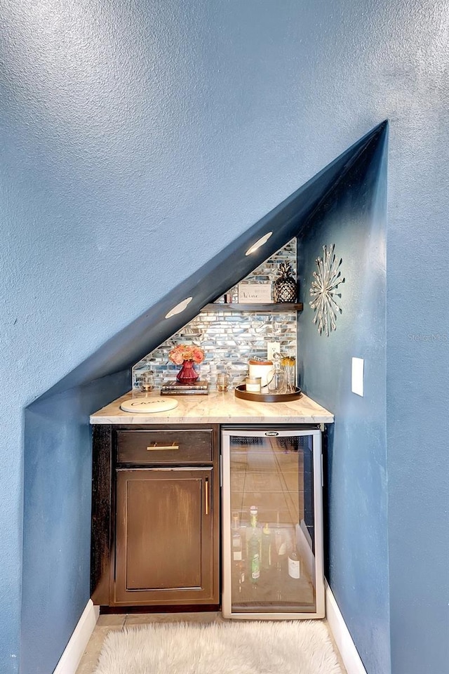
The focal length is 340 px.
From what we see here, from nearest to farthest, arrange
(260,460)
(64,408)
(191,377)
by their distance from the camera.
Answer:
1. (64,408)
2. (260,460)
3. (191,377)

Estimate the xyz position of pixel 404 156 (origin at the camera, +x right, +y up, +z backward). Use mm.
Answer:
(611, 611, -1158)

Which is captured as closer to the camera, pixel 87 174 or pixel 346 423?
pixel 87 174

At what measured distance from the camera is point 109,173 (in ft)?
3.84

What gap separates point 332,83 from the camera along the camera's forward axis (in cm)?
119

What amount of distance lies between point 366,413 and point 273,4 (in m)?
1.49

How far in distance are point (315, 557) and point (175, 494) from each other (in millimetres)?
759

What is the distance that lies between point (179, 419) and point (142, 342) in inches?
17.5

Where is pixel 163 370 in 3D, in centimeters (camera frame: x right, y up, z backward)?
(-44, -24, -246)

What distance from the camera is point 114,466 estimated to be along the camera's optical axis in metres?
1.71

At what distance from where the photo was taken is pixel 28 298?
1147mm

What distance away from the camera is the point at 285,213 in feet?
4.76

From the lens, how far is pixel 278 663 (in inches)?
58.2

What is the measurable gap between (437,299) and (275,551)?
4.80 ft

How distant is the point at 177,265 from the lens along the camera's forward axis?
3.91 ft

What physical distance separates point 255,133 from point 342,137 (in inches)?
11.9

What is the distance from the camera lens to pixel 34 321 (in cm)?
115

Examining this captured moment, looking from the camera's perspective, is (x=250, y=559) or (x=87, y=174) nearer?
(x=87, y=174)

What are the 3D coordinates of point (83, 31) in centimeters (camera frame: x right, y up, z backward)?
(-47, 102, -114)

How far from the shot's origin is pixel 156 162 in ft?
3.87

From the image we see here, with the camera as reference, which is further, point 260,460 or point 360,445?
point 260,460

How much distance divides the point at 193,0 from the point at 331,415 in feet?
5.68

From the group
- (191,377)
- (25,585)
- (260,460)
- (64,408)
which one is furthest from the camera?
(191,377)
